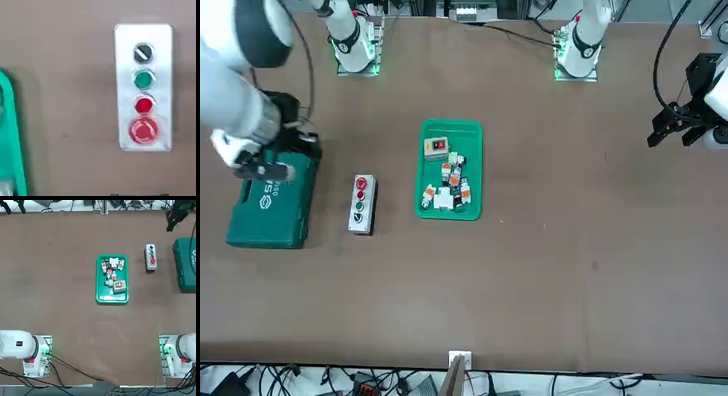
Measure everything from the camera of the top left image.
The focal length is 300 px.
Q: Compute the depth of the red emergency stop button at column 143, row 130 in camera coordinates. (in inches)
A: Around 15.6 in.
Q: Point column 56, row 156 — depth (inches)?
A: 20.7 in from the camera.
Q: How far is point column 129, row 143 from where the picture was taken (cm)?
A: Its depth is about 41.5 cm.
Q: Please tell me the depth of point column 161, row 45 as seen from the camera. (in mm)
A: 378 mm.
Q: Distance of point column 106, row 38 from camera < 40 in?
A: Yes
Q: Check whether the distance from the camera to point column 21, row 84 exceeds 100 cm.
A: No
